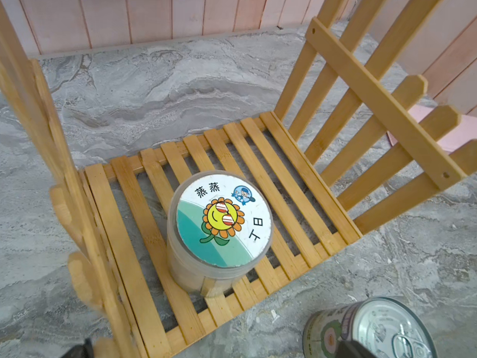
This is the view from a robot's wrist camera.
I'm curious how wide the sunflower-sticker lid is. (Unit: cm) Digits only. 7.4
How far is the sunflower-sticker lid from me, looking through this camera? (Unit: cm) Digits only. 19.8
